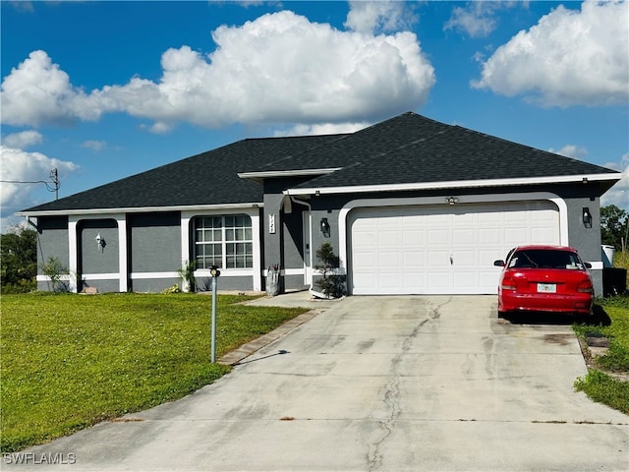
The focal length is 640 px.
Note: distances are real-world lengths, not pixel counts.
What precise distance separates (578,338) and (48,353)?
8665 mm

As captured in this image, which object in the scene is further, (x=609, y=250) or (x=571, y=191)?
(x=609, y=250)

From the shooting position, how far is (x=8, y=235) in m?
34.8

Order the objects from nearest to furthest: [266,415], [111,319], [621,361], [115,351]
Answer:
1. [266,415]
2. [621,361]
3. [115,351]
4. [111,319]

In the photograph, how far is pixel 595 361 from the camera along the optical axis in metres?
9.06

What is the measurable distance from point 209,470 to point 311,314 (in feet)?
29.0

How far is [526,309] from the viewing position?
11.6 meters

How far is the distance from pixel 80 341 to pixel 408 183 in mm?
8752

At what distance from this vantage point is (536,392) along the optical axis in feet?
25.1

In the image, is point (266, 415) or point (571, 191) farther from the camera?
point (571, 191)

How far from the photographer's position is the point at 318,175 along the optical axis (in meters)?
19.0

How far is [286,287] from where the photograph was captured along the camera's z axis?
20.3m

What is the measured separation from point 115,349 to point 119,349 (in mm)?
71

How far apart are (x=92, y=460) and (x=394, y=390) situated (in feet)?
11.9

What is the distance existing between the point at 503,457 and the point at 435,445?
0.62m

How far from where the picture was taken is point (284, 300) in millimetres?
17172

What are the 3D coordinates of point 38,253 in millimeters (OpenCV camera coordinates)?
(-9724, 607, 22594)

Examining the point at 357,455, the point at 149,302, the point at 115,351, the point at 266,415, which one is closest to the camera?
the point at 357,455

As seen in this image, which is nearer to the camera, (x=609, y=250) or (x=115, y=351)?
(x=115, y=351)

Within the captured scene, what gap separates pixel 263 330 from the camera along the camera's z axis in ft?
39.8

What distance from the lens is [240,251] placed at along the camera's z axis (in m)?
21.1

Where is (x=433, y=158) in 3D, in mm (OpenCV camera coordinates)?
(3254, -2102, 17453)

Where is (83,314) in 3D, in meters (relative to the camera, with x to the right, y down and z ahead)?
(-5.29, 1.79, 14.64)
